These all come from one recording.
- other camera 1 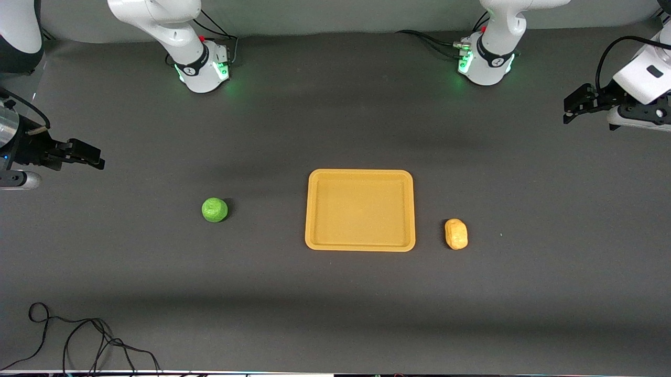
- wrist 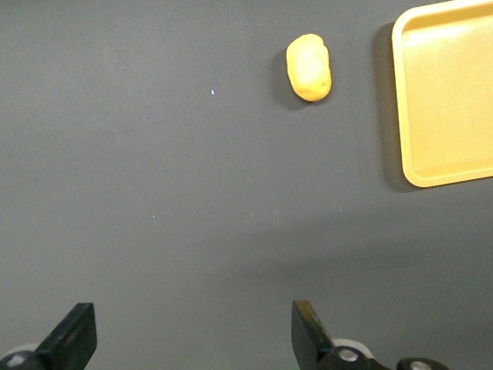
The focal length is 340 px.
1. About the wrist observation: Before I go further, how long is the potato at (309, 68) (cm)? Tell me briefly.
Around 9.5 centimeters long.
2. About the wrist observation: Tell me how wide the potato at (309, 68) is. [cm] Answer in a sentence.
I'd say 6.1 centimeters.
